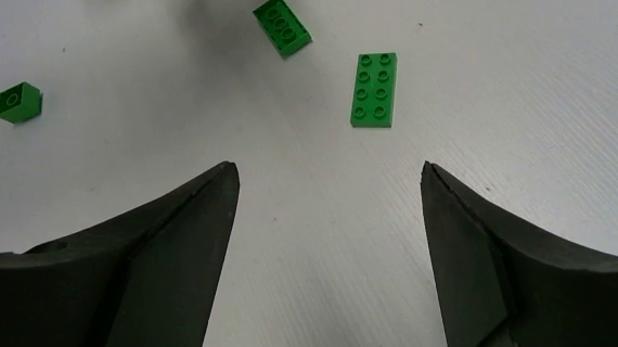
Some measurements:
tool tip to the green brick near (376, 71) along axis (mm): 172
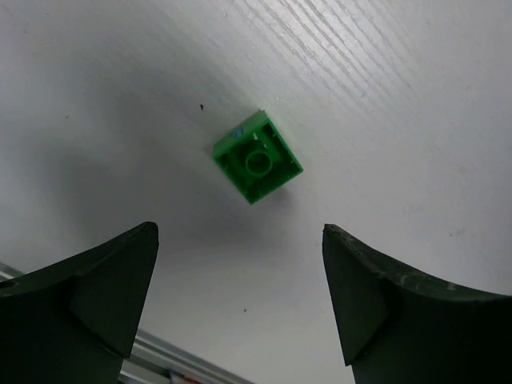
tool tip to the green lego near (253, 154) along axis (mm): 27
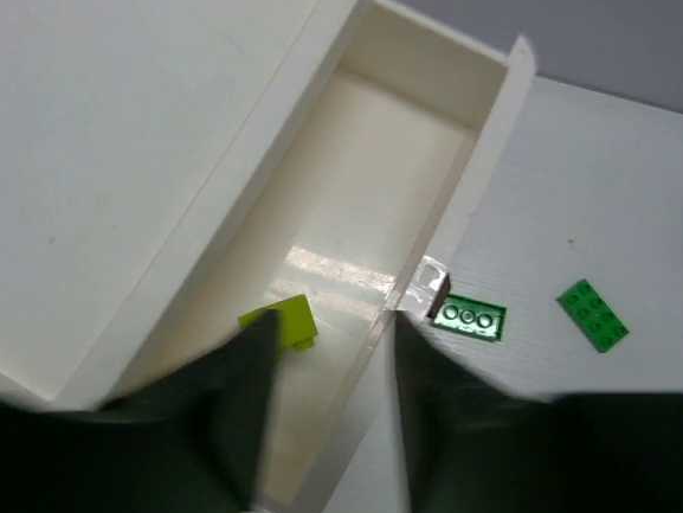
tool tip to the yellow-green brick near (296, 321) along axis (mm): 49
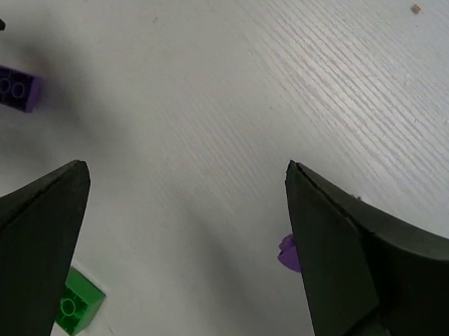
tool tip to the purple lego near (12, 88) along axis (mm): 153
